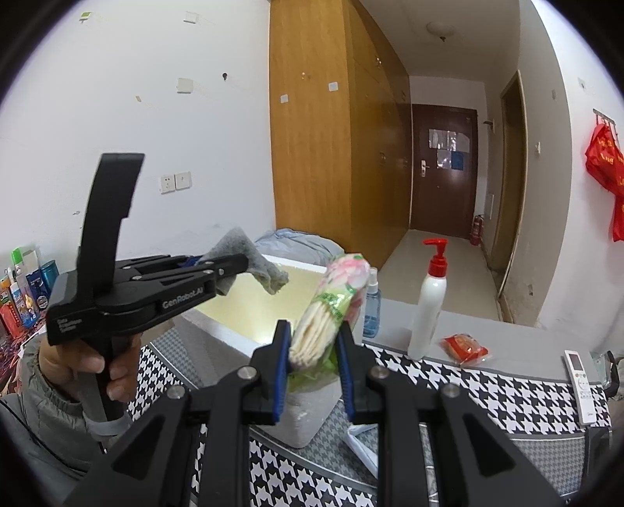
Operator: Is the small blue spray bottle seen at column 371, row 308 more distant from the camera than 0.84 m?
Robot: no
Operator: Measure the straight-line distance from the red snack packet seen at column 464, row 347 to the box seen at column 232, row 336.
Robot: about 0.365 m
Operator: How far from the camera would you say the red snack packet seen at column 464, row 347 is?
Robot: about 0.331 m
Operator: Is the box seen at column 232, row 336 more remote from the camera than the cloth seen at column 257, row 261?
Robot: no
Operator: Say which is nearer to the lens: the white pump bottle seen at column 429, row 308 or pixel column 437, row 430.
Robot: pixel column 437, row 430
